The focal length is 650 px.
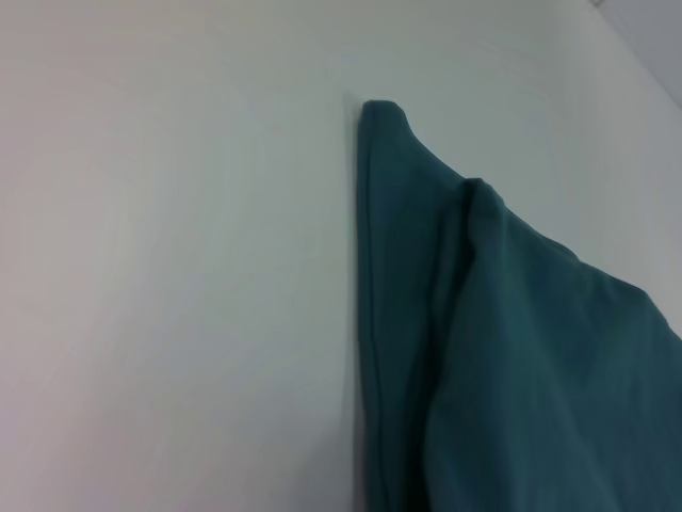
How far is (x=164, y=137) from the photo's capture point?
219mm

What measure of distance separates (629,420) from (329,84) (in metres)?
0.219

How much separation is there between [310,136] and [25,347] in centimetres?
16.1

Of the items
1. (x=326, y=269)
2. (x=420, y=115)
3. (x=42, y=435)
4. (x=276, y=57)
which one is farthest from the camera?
(x=420, y=115)

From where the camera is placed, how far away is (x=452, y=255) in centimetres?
29.1

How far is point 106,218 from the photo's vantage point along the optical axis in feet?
0.614

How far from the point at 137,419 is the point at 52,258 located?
0.155ft

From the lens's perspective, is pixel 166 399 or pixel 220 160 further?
pixel 220 160

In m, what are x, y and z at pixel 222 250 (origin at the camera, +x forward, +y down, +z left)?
(0.213, -0.003, 0.037)

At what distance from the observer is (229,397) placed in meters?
0.188

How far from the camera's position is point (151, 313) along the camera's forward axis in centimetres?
18.3

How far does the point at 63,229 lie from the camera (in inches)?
6.92

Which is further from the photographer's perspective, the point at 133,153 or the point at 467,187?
the point at 467,187

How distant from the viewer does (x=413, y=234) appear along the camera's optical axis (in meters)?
0.294

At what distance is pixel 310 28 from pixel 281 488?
0.230m

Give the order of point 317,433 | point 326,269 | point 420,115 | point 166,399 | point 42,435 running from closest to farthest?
point 42,435 → point 166,399 → point 317,433 → point 326,269 → point 420,115

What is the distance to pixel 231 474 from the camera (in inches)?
6.98

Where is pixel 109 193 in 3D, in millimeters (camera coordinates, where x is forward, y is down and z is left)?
(192, -20, 66)

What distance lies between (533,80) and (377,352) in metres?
0.412

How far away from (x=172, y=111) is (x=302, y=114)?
2.86 inches

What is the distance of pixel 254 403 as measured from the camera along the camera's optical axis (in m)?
0.193

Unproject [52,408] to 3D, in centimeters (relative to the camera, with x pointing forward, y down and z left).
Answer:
(15.2, 3.4, 6.5)

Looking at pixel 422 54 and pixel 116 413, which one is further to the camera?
pixel 422 54
